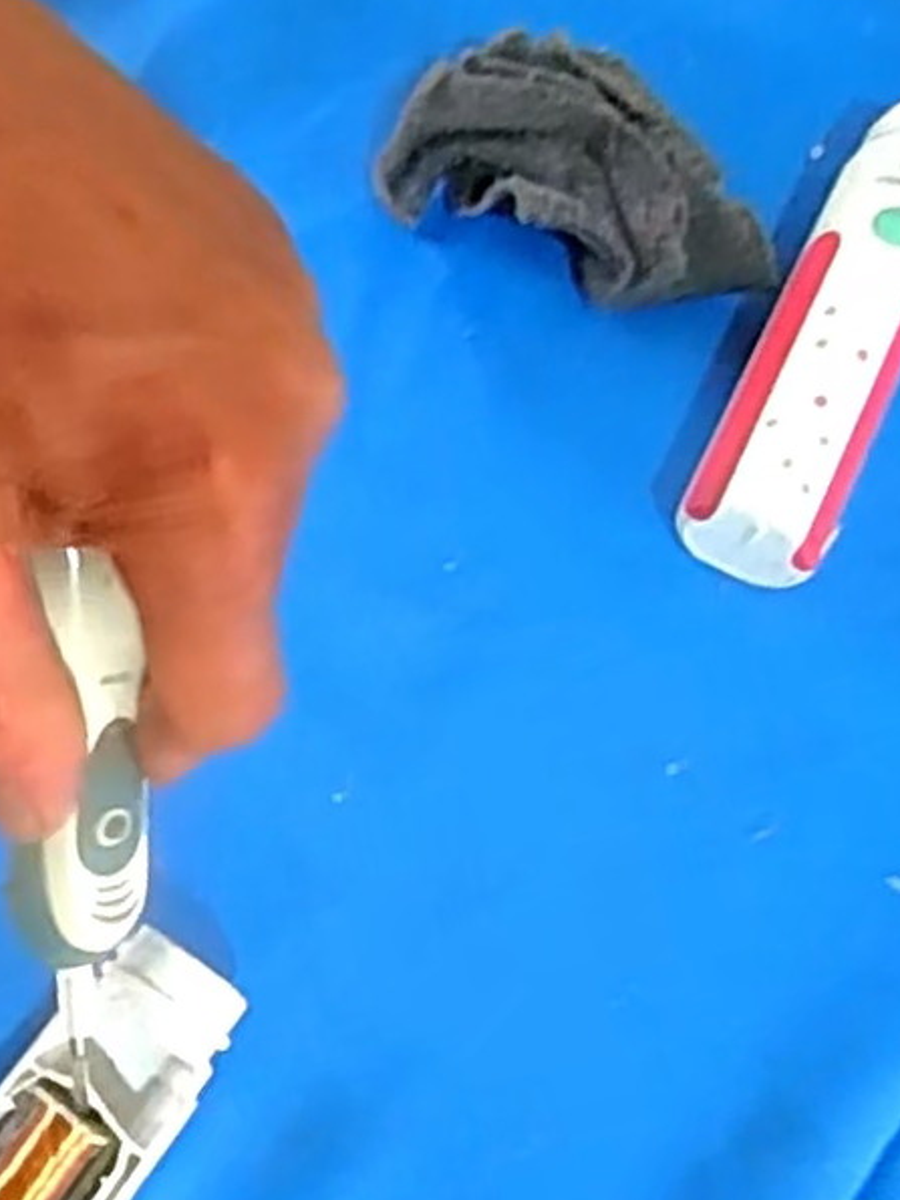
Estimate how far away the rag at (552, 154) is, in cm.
37.3
